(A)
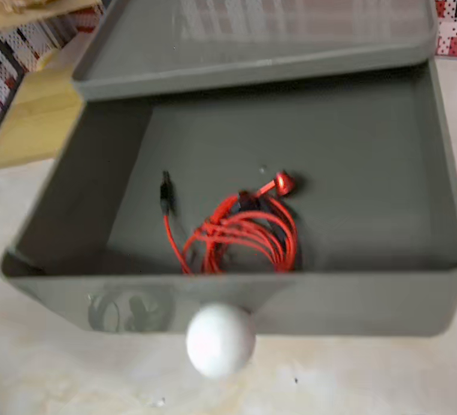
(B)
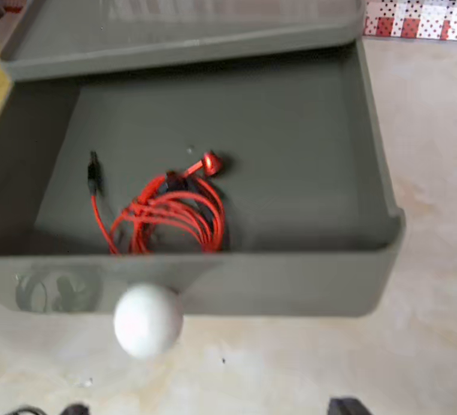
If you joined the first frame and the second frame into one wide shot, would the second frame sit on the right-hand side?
Yes
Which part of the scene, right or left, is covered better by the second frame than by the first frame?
Right
